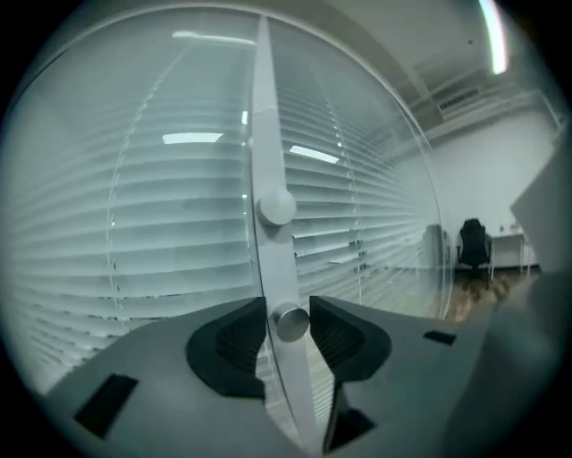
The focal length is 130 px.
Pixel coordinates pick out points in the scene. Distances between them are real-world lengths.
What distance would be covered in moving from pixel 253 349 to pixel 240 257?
0.087 meters

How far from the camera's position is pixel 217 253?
0.413 ft

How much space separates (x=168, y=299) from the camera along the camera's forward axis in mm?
98

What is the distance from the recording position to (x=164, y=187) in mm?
112

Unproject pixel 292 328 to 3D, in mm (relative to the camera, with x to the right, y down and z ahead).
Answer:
(5, 76, 90)

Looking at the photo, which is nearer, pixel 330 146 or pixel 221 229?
pixel 221 229

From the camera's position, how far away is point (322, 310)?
0.073m

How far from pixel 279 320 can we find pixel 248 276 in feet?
0.203

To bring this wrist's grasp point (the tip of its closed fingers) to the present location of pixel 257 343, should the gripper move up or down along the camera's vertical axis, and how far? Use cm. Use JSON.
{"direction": "down", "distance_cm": 2.4}

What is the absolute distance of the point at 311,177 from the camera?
0.584ft

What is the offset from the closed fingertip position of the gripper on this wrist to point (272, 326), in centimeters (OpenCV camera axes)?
(-2.0, 2.3, -1.7)

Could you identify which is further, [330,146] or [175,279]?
[330,146]

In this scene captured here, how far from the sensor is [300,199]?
0.547 ft

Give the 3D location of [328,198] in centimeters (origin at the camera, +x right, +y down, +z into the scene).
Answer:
(6.1, -4.6, 18.9)

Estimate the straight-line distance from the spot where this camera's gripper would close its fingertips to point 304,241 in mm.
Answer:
76

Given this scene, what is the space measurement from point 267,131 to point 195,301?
7.11 inches

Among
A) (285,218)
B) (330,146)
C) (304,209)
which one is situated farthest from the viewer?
(330,146)

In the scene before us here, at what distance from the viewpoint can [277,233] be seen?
106 mm

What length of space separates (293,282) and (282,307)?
2.1cm

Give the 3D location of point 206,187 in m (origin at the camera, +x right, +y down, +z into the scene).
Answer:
(-0.086, -0.045, 0.128)

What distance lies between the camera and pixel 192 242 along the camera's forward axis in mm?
117

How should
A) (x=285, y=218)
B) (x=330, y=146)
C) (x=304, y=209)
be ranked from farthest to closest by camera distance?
(x=330, y=146)
(x=304, y=209)
(x=285, y=218)

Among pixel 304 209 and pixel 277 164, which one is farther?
pixel 304 209

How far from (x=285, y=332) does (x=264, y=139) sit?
16.3 cm

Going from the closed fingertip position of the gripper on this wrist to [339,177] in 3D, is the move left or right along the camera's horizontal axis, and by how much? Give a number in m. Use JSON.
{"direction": "right", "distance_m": 0.083}

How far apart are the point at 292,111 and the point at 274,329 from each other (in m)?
0.313

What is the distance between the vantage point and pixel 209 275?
119mm
